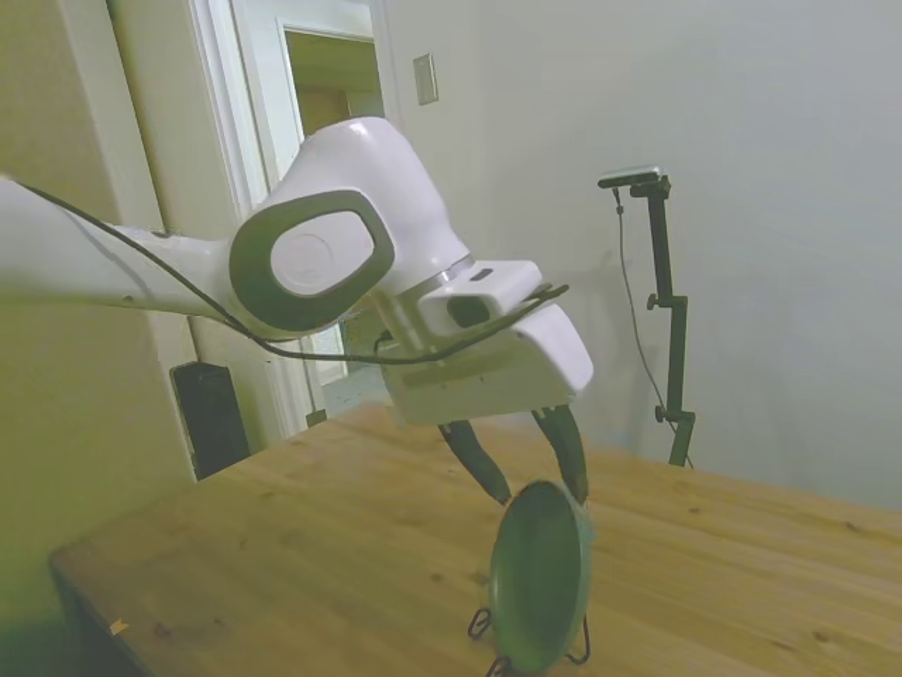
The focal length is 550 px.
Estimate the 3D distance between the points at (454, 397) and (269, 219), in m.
0.205
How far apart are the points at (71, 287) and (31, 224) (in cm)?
5.2
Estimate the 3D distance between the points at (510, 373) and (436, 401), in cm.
9.4
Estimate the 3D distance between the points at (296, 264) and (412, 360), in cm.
15.2
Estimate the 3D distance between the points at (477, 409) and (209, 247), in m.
0.258
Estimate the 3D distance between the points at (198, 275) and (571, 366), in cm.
30.2
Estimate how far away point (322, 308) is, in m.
0.364
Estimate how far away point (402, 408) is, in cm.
51.7
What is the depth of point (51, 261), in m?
0.374
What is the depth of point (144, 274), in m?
0.424
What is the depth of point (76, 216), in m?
0.398
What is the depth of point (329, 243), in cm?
36.2
